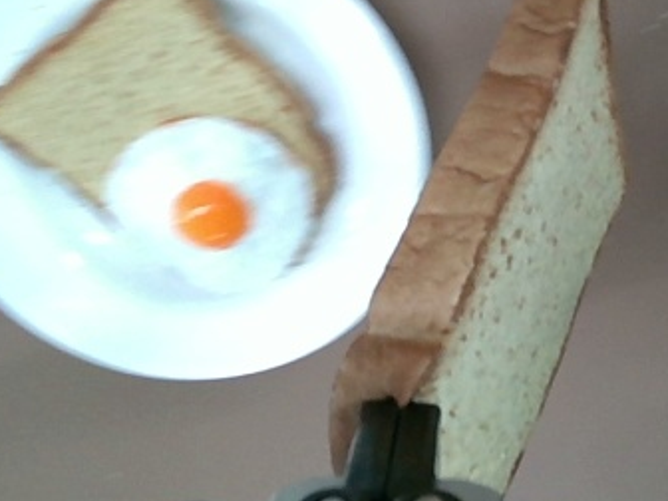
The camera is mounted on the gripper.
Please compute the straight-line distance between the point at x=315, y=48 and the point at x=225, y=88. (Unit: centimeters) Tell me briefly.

Taking depth into account, the point at x=315, y=48 and the point at x=225, y=88 are 4.4 cm apart.

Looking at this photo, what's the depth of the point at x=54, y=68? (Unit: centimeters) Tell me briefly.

The distance from the camera to the point at x=54, y=68 is 35.1 cm.

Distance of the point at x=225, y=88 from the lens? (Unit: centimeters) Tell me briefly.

Along the camera's viewing axis, the point at x=225, y=88 is 35.0 cm out.

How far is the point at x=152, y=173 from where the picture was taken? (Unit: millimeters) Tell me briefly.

From the lens, the point at x=152, y=173 is about 371 mm away.

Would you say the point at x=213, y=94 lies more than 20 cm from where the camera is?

Yes.

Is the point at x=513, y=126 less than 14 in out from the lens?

Yes.

